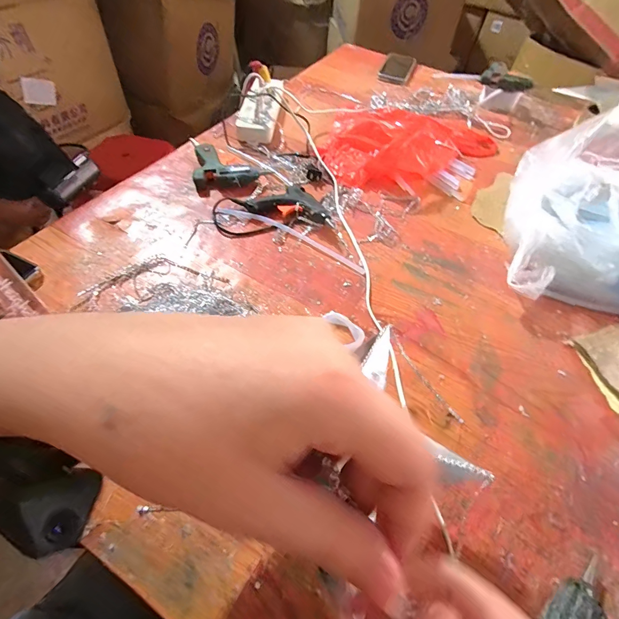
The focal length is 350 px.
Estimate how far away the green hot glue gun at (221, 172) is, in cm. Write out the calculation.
Opposite edges: (192, 173), (261, 173)
Physical size ≈ 12.3 cm
Size in pixels = 261 - 192 = 69 px
Distance from the camera = focal length · physical size / size in pixels = 350 · 12.3 / 69 = 62.4 cm
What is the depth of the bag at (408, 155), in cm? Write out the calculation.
Opposite edges: (319, 145), (495, 154)
Physical size ≈ 34.5 cm
Size in pixels = √((495 - 319)² + (154 - 145)²) = 176 px
Distance from the camera = focal length · physical size / size in pixels = 350 · 34.5 / 176 = 68.6 cm
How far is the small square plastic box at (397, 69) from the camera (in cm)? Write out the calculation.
Opposite edges: (404, 55), (390, 83)
Physical size ≈ 8.2 cm
Size in pixels = √((404 - 390)² + (83 - 55)²) = 31 px
Distance from the camera = focal length · physical size / size in pixels = 350 · 8.2 / 31 = 92.6 cm
